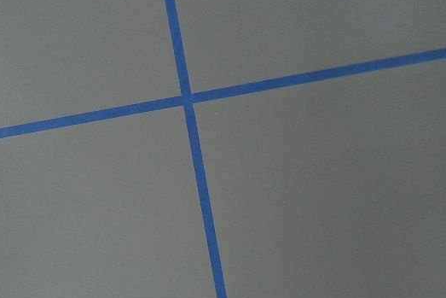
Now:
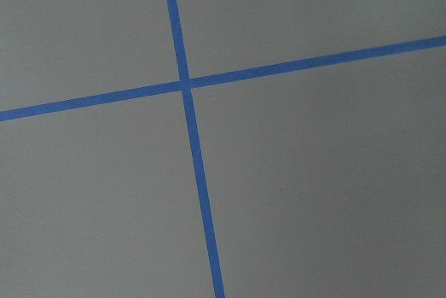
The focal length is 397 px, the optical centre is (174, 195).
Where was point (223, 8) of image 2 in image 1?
[225, 22]
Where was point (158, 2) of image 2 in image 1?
[158, 16]
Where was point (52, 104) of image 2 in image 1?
[52, 121]
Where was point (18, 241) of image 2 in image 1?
[19, 259]
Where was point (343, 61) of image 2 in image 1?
[346, 74]
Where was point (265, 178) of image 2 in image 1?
[269, 193]
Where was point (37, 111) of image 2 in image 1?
[37, 128]
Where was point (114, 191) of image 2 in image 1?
[116, 208]
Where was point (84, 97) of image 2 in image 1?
[85, 113]
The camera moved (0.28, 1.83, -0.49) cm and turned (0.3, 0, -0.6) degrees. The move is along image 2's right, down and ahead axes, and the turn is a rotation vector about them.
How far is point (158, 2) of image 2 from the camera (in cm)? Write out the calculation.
In image 1: (158, 16)
Lens distortion: small
With the camera's turn undone = (158, 16) rotated by (-0.3, 0, 0.6) degrees = (160, 18)
Disparity in y = 18 − 2 = 16 px
Pixels from centre = 18 − 195 = -177 px
Depth = (focal length × move down − pixels from centre × move ahead) ÷ disparity = (397 × 1.83 − (-177) × (-0.49)) ÷ 16 = (726.51 − 86.73) ÷ 16 = 639.78 ÷ 16 = 40.0 cm
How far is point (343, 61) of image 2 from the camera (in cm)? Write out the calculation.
In image 1: (346, 74)
Lens distortion: small
With the camera's turn undone = (346, 74) rotated by (-0.3, 0, 0.6) degrees = (347, 78)
Disparity in y = 78 − 61 = 17 px
Pixels from centre = 78 − 195 = -117 px
Depth = (focal length × move down − pixels from centre × move ahead) ÷ disparity = (397 × 1.83 − (-117) × (-0.49)) ÷ 17 = (726.51 − 57.33) ÷ 17 = 669.18 ÷ 17 = 39.4 cm
